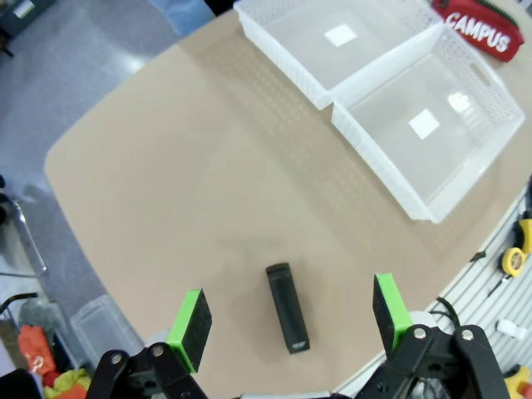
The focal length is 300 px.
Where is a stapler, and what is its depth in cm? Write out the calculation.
Pixel: (288, 309)
Edges: (276, 311), (299, 305)
Size in the image = √((299 − 276)² + (311 − 305)²) = 24 px
Real size ≈ 3.0 cm
Depth = focal length × real size ÷ size in the image = 300 × 3.0 ÷ 24 = 37.5 cm
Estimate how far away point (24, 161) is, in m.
1.39
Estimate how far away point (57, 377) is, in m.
1.03
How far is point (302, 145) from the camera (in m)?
0.43
